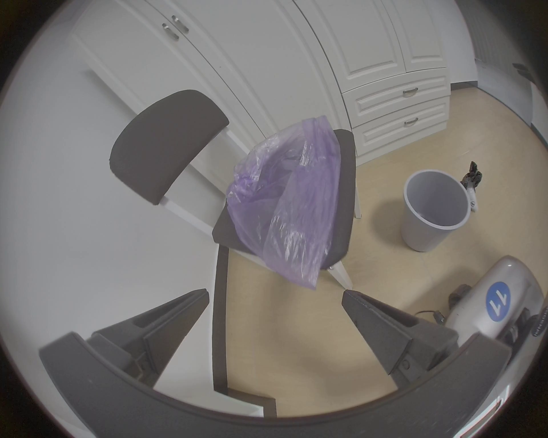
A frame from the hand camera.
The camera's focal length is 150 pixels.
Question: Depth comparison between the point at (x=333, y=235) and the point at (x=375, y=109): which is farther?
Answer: the point at (x=375, y=109)

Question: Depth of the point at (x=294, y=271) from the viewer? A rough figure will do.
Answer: around 18 cm

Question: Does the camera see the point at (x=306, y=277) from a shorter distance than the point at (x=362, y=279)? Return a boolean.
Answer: true

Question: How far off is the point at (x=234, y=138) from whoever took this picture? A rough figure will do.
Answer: around 51 cm

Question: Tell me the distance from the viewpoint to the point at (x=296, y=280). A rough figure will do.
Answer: around 18 cm

